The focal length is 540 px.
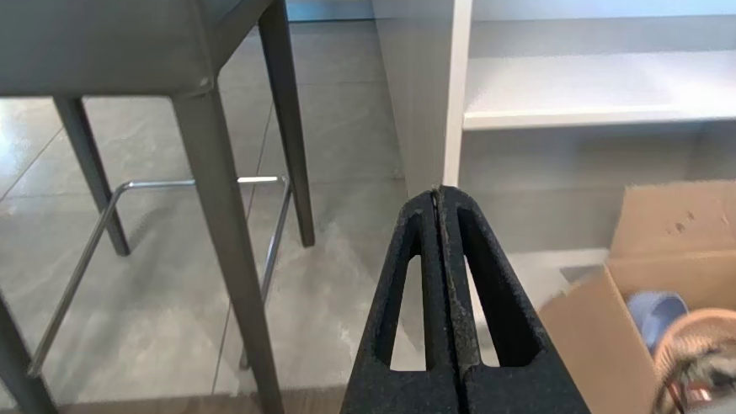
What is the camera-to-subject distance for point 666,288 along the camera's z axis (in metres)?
0.79

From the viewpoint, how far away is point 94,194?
1.07 m

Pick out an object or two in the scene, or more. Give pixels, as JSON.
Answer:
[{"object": "cardboard box", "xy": [702, 299]}]

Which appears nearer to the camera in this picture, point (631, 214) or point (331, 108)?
point (631, 214)

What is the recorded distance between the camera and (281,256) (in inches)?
45.17

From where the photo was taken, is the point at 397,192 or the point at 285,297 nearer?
the point at 285,297

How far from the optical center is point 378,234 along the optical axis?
1.19 m

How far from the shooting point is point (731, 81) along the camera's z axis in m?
0.68

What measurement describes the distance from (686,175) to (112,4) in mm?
1069

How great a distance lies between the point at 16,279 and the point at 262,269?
0.50 meters

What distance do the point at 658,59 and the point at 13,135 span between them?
66.55 inches

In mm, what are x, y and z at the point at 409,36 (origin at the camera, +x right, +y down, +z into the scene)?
(76, -310, 989)

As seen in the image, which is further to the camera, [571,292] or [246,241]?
[571,292]

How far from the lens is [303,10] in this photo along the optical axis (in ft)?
7.62

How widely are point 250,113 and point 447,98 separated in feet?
3.87

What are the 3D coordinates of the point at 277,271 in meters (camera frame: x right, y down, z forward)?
(-0.184, 0.132, 1.109)

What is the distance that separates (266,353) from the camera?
0.74 m

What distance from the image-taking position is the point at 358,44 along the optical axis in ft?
6.98
